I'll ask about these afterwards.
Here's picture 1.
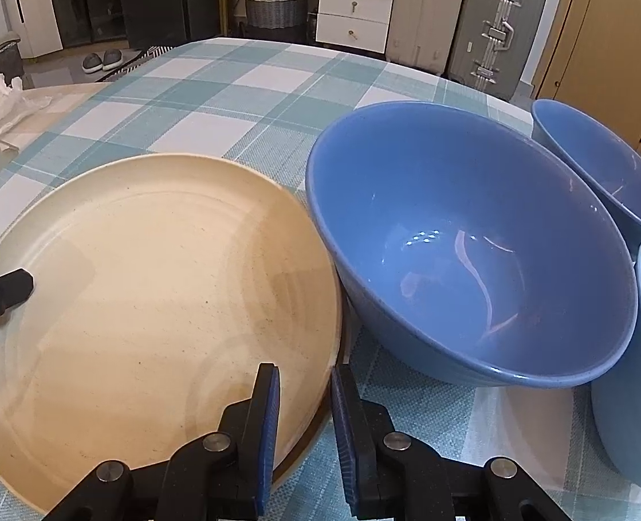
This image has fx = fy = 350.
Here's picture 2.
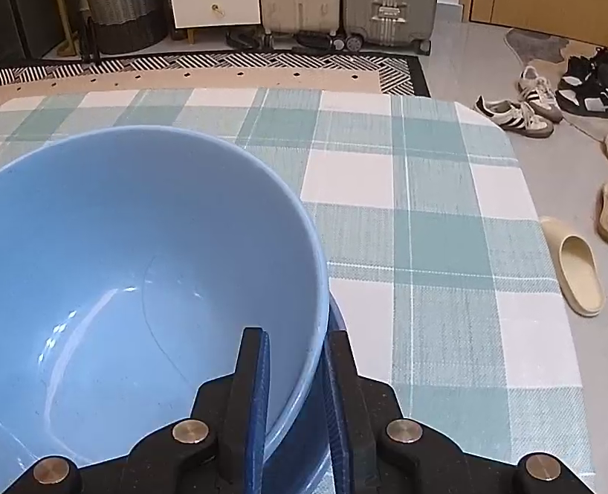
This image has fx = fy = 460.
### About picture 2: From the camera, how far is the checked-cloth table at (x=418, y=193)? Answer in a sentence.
The estimated depth of the checked-cloth table at (x=418, y=193) from the camera is 42.2 cm.

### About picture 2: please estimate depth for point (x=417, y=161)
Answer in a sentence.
The camera depth at point (x=417, y=161) is 45.7 cm.

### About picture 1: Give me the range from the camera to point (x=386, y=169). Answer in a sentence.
The distance from the camera to point (x=386, y=169) comes out to 19.9 cm.

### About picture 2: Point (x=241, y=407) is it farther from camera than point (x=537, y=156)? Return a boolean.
false

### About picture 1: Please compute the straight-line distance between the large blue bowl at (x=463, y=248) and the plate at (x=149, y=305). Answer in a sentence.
The distance from the large blue bowl at (x=463, y=248) to the plate at (x=149, y=305) is 19.7 cm.

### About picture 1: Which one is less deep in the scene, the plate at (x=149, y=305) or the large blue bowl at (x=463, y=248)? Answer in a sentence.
Of the two, the plate at (x=149, y=305) and the large blue bowl at (x=463, y=248), the one nearest the camera is the plate.

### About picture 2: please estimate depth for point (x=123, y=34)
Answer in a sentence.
Measured from the camera, point (x=123, y=34) is 186.3 cm away.

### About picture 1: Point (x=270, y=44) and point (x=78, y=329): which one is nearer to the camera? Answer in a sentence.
In the comparison between point (x=270, y=44) and point (x=78, y=329), the closer to the camera is point (x=78, y=329).

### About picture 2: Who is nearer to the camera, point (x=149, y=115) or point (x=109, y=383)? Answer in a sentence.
In the depth comparison of point (x=149, y=115) and point (x=109, y=383), the closer one is point (x=109, y=383).

